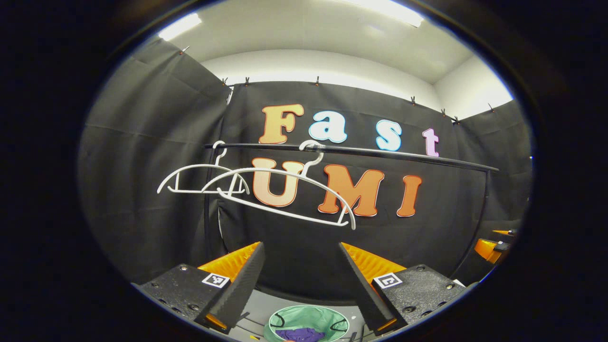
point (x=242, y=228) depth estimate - 91.5 centimetres.
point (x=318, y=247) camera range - 87.6 centimetres.
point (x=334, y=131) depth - 80.3 centimetres.
